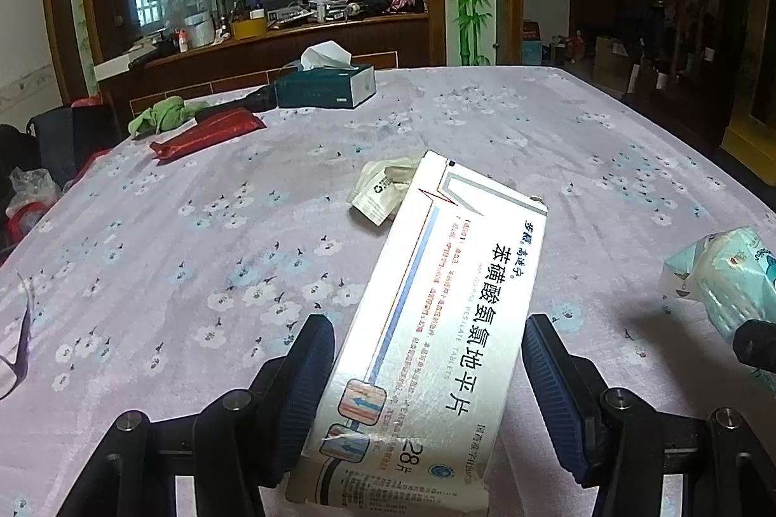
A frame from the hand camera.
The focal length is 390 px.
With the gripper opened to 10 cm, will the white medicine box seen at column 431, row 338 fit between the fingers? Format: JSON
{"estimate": true}
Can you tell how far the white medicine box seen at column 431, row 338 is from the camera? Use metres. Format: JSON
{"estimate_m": 0.109}
